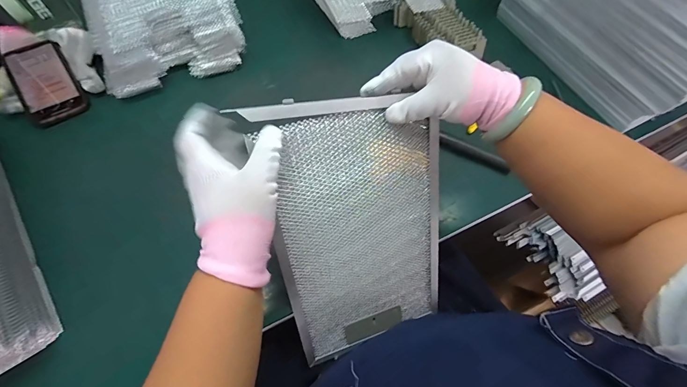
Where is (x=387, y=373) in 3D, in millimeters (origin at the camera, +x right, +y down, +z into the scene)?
(33, 133, 236)

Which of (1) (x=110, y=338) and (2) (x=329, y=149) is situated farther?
(1) (x=110, y=338)

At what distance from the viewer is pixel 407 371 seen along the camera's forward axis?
228mm

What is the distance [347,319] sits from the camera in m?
0.440

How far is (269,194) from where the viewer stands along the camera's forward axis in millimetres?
261

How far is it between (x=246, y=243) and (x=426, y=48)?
0.244 metres

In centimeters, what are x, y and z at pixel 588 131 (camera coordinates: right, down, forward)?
(22.6, -5.7, 29.4)

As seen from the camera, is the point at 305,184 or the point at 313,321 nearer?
the point at 305,184

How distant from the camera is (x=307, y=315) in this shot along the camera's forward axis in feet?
1.339

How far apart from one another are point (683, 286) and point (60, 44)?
0.837m

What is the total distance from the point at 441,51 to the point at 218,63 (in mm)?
405

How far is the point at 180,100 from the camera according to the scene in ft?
1.801

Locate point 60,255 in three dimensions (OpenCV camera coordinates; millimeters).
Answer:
(-376, 82, 423)

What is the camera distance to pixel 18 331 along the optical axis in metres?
0.333

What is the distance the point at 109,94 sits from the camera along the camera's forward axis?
0.532m

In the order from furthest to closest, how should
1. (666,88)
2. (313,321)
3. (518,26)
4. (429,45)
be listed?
(518,26), (666,88), (313,321), (429,45)

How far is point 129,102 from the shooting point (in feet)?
1.750

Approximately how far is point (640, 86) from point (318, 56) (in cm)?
52.9

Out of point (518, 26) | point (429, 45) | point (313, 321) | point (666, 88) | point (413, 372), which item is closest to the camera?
point (413, 372)

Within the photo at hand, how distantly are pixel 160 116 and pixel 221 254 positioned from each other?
1.330 ft

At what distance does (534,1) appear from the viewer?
591 millimetres

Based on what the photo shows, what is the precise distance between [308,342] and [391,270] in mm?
147

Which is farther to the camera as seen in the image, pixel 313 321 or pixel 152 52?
pixel 152 52
